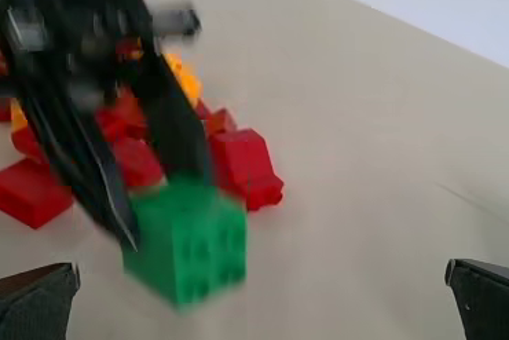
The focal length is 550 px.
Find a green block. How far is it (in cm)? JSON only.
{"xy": [190, 241], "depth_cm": 18.8}
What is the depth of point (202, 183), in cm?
21.7
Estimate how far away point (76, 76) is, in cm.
20.1
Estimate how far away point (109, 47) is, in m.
0.20
